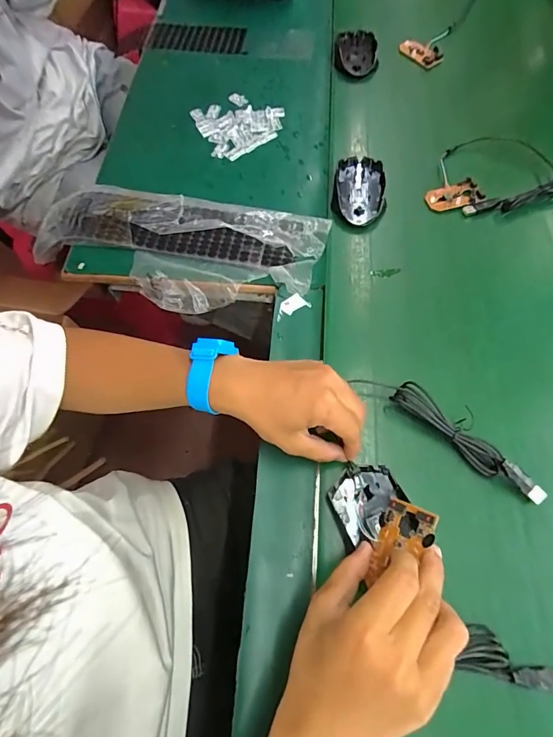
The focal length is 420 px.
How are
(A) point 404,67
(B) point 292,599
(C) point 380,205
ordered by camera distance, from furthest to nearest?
(A) point 404,67
(C) point 380,205
(B) point 292,599

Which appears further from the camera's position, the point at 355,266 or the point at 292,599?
the point at 355,266

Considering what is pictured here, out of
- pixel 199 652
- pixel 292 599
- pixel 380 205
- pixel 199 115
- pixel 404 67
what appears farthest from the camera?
pixel 404 67

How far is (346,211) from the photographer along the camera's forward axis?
1.692 feet

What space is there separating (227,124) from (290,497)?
0.503m

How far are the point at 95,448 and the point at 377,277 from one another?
876mm

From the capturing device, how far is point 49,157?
74.0cm

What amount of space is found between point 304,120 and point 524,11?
2.153 ft

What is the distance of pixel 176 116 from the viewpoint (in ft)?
1.994

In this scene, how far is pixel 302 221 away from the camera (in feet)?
1.620

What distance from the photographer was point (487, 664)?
0.311m

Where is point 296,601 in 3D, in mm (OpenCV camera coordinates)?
(16, 184, 330)

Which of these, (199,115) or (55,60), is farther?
(55,60)

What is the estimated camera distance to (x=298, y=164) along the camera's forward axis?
1.790ft

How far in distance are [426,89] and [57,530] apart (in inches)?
32.57

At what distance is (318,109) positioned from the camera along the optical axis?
61.0 centimetres

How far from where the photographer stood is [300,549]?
34.9cm

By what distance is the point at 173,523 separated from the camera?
19.81 inches

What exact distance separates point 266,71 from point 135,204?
32.2cm

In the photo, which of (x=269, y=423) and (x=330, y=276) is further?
(x=330, y=276)

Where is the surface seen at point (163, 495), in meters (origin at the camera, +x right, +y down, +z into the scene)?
(-0.144, 0.161, 0.528)

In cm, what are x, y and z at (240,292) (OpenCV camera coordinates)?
(-4.1, -8.6, 47.3)

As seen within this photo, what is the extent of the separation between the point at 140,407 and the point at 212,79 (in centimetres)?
52.8
